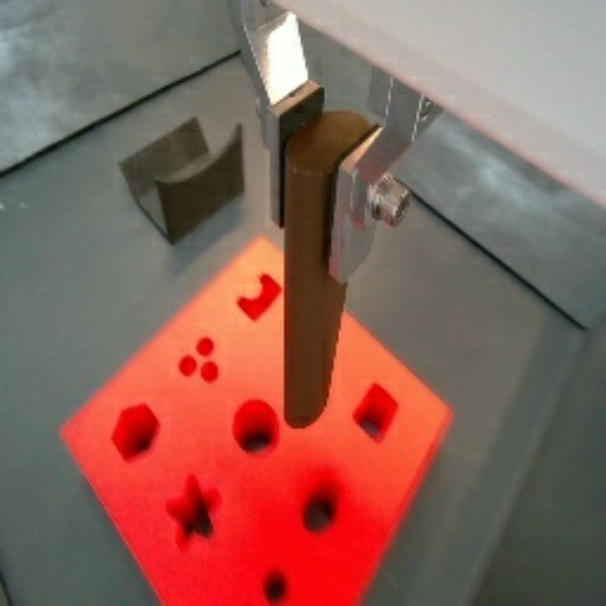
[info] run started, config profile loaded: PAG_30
Q1. Would the long plain brown oval peg seen at (316, 285) be more than 10 cm from the camera in this shot? (Y/N)
A1. Y

Q2. I want to know how far the surface at (69, 469) is from the camera. Roughly is fine. Answer in a sentence.
A2. From the lens, the surface at (69, 469) is about 32 cm away.

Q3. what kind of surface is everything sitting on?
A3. it's all on a plain, flat grey surface.

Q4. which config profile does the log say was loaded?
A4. the log says the profile PAG_30 was loaded.

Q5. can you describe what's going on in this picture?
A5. a metal gripper is holding a long brown peg upright over a bright red board with holes of different shapes, like a star, a hexagon and some rounded ones. behind it, a dark grey block with a curved scoop in it rests on a grey surface.

Q6. Along the viewing direction, how far away is the surface at (353, 351)? Roughly is fine. Answer in a sentence.
A6. Relative to the camera, the surface at (353, 351) sits at a depth of 34 cm.

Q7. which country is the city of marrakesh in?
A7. marrakesh is in morocco.

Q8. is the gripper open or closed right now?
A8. closed around a brown peg

